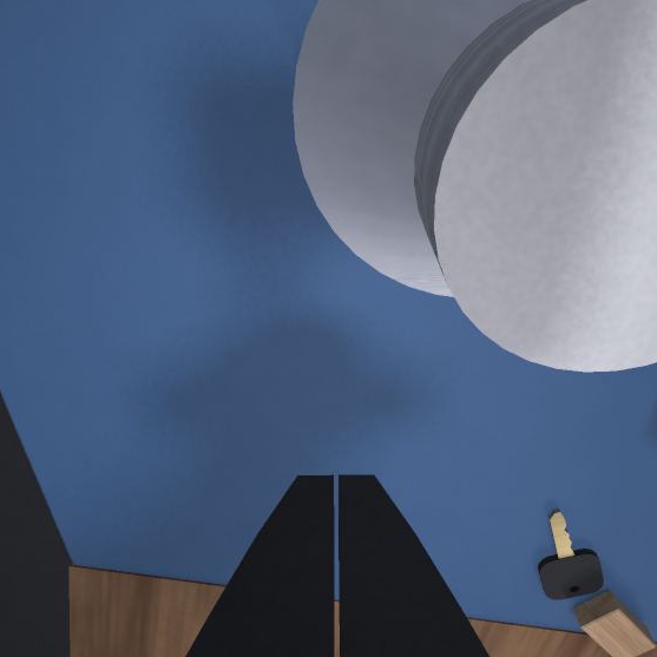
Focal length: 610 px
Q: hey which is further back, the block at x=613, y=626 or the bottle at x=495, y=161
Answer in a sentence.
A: The block lies farther out.
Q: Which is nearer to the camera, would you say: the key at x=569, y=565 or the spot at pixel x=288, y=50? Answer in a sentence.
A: The spot at pixel x=288, y=50 is nearer.
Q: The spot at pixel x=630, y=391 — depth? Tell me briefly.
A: Estimated at 22.2 centimetres.
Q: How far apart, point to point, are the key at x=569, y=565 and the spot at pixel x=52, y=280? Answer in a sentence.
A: It's about 23.3 centimetres.
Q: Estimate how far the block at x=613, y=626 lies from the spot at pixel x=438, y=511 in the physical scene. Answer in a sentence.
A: It's about 9.7 centimetres.
